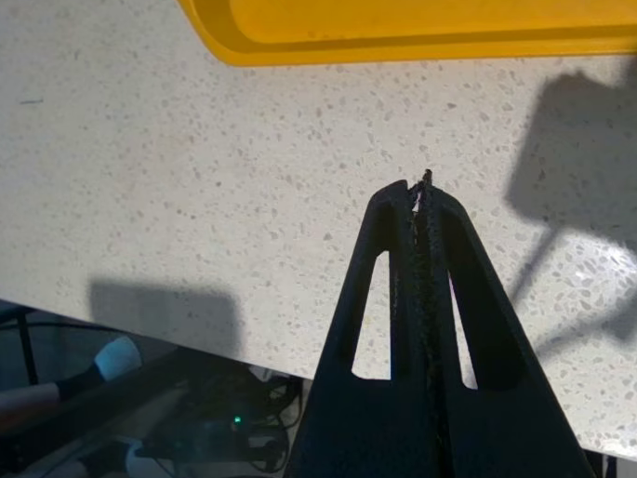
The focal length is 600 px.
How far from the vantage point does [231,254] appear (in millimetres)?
338

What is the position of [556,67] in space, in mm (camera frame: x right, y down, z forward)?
(96, -69, 235)

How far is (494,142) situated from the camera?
25.4cm

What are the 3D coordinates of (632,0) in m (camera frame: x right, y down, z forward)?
(0.117, -0.089, 0.215)

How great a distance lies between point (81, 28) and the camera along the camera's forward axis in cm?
37.0

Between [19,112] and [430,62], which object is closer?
[430,62]

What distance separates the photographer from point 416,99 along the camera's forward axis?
0.882 ft

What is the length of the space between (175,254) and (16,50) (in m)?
0.18

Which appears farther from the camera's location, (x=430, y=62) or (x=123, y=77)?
(x=123, y=77)

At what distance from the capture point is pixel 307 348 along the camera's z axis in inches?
12.61

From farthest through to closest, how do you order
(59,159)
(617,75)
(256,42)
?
(59,159) → (256,42) → (617,75)

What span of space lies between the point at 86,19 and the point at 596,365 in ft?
1.10

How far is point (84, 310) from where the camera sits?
40.3 centimetres

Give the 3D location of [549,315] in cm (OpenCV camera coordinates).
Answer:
(9.7, 3.2, 24.5)

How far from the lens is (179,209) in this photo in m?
0.35

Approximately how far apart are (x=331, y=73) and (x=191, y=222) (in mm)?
122

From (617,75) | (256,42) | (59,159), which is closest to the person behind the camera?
(617,75)

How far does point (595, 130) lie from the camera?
0.759 ft

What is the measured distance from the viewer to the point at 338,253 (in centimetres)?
30.1

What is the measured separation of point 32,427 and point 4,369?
771 millimetres

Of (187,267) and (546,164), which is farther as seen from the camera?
(187,267)

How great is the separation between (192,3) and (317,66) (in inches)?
2.73

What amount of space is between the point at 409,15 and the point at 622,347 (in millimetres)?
166
